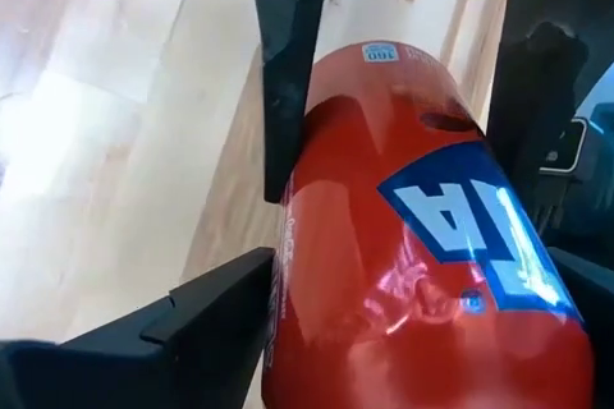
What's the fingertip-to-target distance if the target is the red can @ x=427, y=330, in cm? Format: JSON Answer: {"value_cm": 4.6}
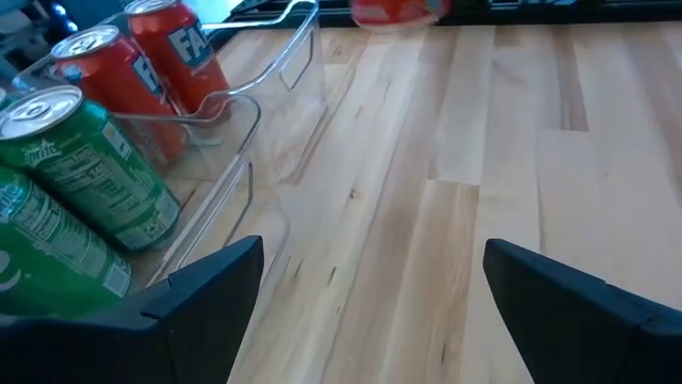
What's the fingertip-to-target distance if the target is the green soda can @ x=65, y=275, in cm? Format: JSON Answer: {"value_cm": 20.7}
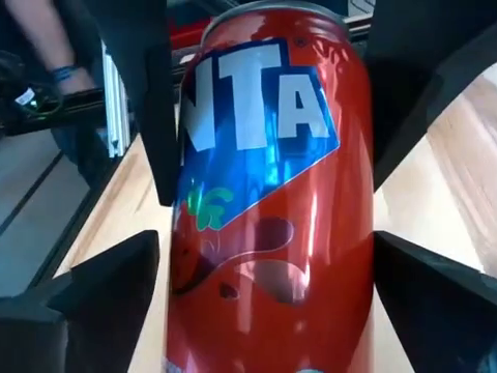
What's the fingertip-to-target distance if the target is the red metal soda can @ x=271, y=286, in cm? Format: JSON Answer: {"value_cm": 2.8}
